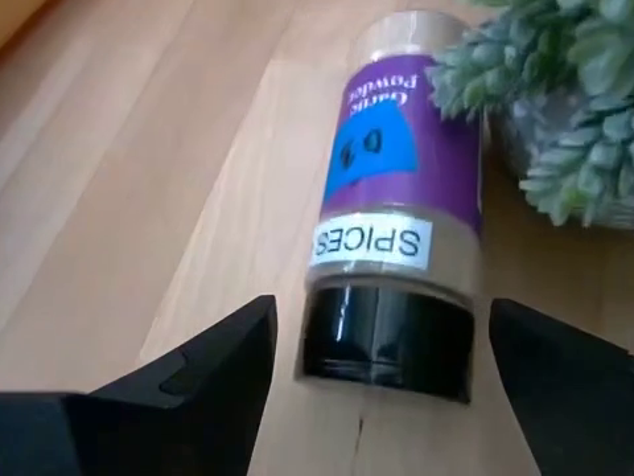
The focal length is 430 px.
Input: The black cap, length end to end?
Output: Approximately 3.9 centimetres.
Input: Is the black cap more than 4.1 centimetres wide, edge to edge?
Output: Nope.
Input: The black cap — depth?
Output: Approximately 9.3 centimetres.
